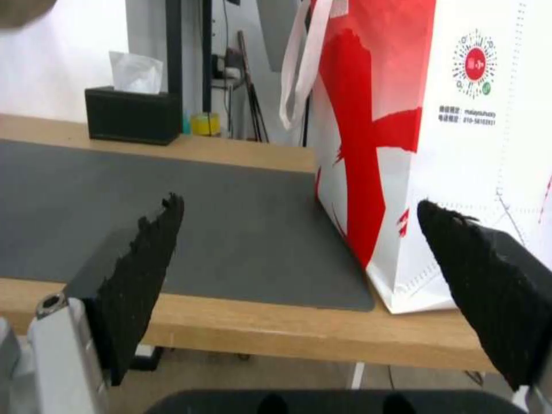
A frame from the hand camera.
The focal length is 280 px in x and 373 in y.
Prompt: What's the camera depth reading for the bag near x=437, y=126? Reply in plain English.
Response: 256 millimetres.

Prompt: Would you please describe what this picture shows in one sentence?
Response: A wooden table holds a dark grey mat, a black tissue box and a red and white bag, with two black gripper fingers in the foreground.

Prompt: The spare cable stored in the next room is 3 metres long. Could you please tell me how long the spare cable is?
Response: The spare cable is 3 metres long.

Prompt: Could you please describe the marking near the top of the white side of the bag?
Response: It has a round, code-like pattern of dots and lines with a red circle in the centre.

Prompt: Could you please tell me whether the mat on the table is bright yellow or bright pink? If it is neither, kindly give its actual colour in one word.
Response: Grey

